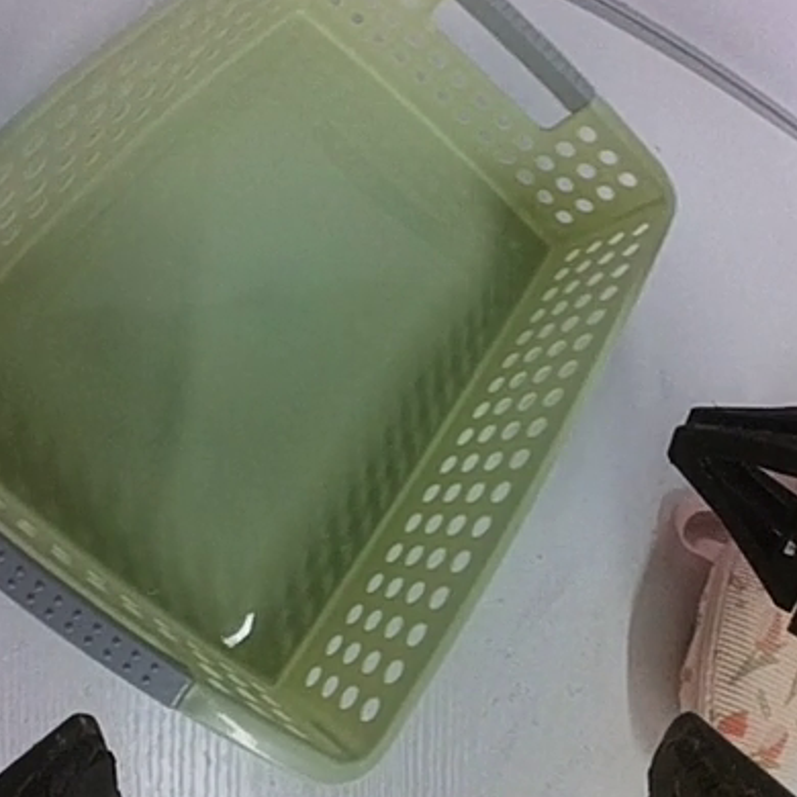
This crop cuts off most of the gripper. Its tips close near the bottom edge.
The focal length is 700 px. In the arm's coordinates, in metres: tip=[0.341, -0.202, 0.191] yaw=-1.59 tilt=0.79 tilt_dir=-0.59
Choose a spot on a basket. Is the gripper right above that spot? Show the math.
Basket: pixel (225, 362)
Spot straight below the gripper: (178, 635)
Error right in the picture ~ 0.023 m
Error up in the picture ~ 0.104 m
Picture right, in the arm's axes = (cos(yaw), sin(yaw)) = (cos(-1.59), sin(-1.59)) = (-0.019, -1.000)
Picture up, in the arm's axes = (-sin(yaw), cos(yaw)) = (1.000, -0.019)
Move = error right * picture right + error up * picture up = 0.023 * (-0.019, -1.000) + 0.104 * (1.000, -0.019) = (0.104, -0.025) m
Goal = tip + move = (0.341, -0.202) + (0.104, -0.025) = (0.445, -0.227) m
Length of the move = sqrt(0.104**2 + (-0.025)**2) = 0.107 m
Lined up (within 0.02 m)? 0.107 >= 0.02, so no
